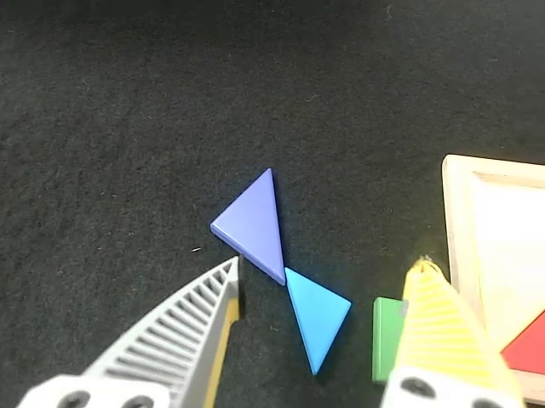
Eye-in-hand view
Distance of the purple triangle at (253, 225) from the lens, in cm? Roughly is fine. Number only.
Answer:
20
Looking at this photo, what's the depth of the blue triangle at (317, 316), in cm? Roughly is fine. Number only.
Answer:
17
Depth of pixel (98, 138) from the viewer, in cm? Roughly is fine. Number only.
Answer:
23
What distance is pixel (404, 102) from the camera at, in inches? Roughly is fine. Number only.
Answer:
10
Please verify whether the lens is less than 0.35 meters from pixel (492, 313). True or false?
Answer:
true
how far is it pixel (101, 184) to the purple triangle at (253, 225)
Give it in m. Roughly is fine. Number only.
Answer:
0.09
